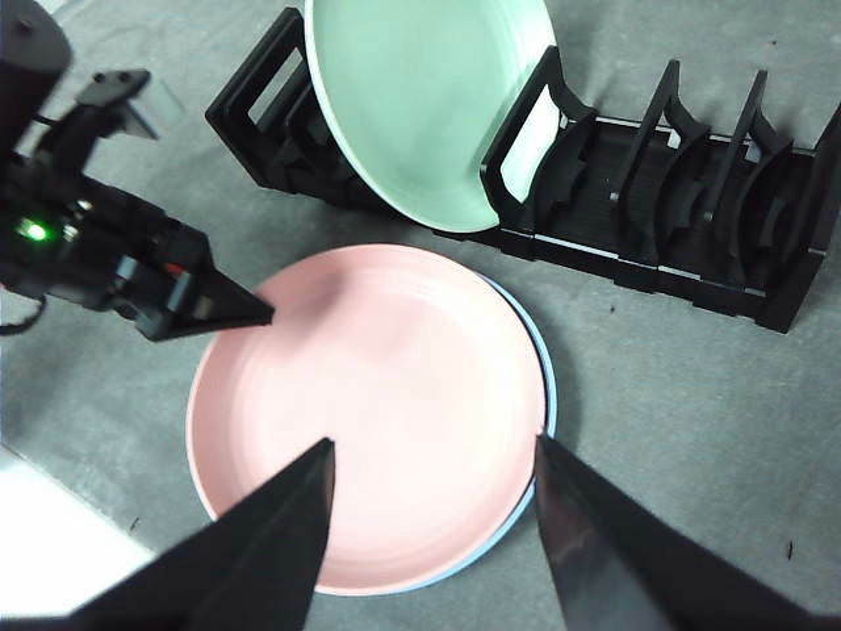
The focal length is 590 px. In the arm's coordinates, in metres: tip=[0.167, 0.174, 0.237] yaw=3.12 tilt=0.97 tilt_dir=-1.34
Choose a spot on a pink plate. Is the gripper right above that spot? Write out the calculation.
Pink plate: pixel (375, 409)
Where the gripper would land: (573, 592)
Gap right in the picture ~ -0.106 m
Gap up in the picture ~ 0.104 m
Picture right, in the arm's axes = (cos(yaw), sin(yaw)) = (cos(3.12), sin(3.12)) = (-1.000, 0.022)
Picture up, in the arm's axes = (-sin(yaw), cos(yaw)) = (-0.022, -1.000)
Move = gap right * picture right + gap up * picture up = -0.106 * (-1.000, 0.022) + 0.104 * (-0.022, -1.000) = (0.104, -0.106) m
New position = tip + move = (0.167, 0.174) + (0.104, -0.106) = (0.271, 0.068) m
Length of the move = sqrt(0.104**2 + (-0.106)**2) = 0.148 m
Lined up (within 0.02 m)? 0.148 >= 0.02, so no
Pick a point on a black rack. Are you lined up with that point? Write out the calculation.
Black rack: pixel (657, 184)
Where the gripper would land: (573, 592)
Gap right in the picture ~ 0.081 m
Gap up in the picture ~ 0.223 m
Picture right, in the arm's axes = (cos(yaw), sin(yaw)) = (cos(3.12), sin(3.12)) = (-1.000, 0.022)
Picture up, in the arm's axes = (-sin(yaw), cos(yaw)) = (-0.022, -1.000)
Move = gap right * picture right + gap up * picture up = 0.081 * (-1.000, 0.022) + 0.223 * (-0.022, -1.000) = (-0.086, -0.221) m
New position = tip + move = (0.167, 0.174) + (-0.086, -0.221) = (0.081, -0.047) m
Length of the move = sqrt((-0.086)**2 + (-0.221)**2) = 0.237 m
Lined up (within 0.02 m)? 0.237 >= 0.02, so no
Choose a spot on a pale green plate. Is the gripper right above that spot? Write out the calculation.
Pale green plate: pixel (421, 107)
Where the gripper would land: (573, 592)
Gap right in the picture ~ -0.050 m
Gap up in the picture ~ 0.264 m
Picture right, in the arm's axes = (cos(yaw), sin(yaw)) = (cos(3.12), sin(3.12)) = (-1.000, 0.022)
Picture up, in the arm's axes = (-sin(yaw), cos(yaw)) = (-0.022, -1.000)
Move = gap right * picture right + gap up * picture up = -0.050 * (-1.000, 0.022) + 0.264 * (-0.022, -1.000) = (0.044, -0.265) m
New position = tip + move = (0.167, 0.174) + (0.044, -0.265) = (0.211, -0.091) m
Length of the move = sqrt(0.044**2 + (-0.265)**2) = 0.269 m
Lined up (within 0.02 m)? 0.269 >= 0.02, so no
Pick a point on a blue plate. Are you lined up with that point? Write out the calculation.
Blue plate: pixel (548, 379)
Where the gripper would land: (573, 592)
Gap right in the picture ~ 0.003 m
Gap up in the picture ~ 0.102 m
Picture right, in the arm's axes = (cos(yaw), sin(yaw)) = (cos(3.12), sin(3.12)) = (-1.000, 0.022)
Picture up, in the arm's axes = (-sin(yaw), cos(yaw)) = (-0.022, -1.000)
Move = gap right * picture right + gap up * picture up = 0.003 * (-1.000, 0.022) + 0.102 * (-0.022, -1.000) = (-0.005, -0.102) m
New position = tip + move = (0.167, 0.174) + (-0.005, -0.102) = (0.162, 0.072) m
Length of the move = sqrt((-0.005)**2 + (-0.102)**2) = 0.102 m
Lined up (within 0.02 m)? 0.102 >= 0.02, so no
